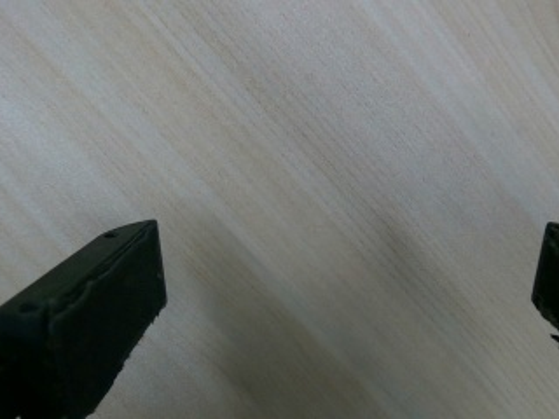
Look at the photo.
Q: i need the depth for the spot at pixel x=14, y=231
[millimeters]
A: 113 millimeters
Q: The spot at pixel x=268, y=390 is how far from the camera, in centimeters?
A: 12 centimeters
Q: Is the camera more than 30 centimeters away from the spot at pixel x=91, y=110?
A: no
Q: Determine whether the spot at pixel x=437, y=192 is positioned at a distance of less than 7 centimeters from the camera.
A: no
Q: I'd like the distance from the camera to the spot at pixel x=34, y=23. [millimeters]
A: 111 millimeters
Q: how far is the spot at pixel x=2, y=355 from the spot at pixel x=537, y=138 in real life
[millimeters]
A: 152 millimeters
